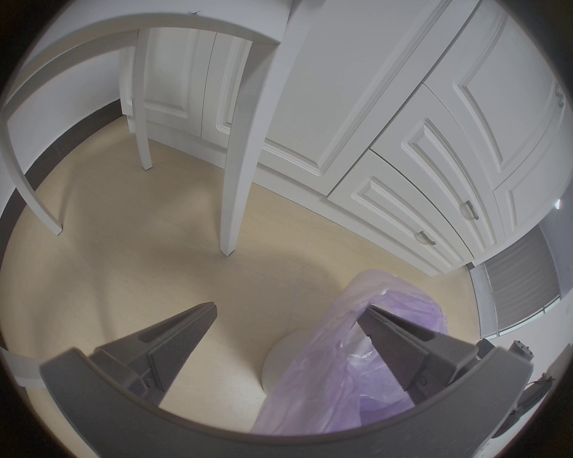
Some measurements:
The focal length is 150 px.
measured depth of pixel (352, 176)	36.3 centimeters
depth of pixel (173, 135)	37.9 centimeters
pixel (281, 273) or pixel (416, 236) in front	Pixel (281, 273)
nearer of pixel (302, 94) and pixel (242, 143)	Pixel (242, 143)
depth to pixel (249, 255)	35.4 centimeters
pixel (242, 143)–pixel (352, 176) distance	32.1 centimeters
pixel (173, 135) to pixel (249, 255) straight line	45.7 centimeters
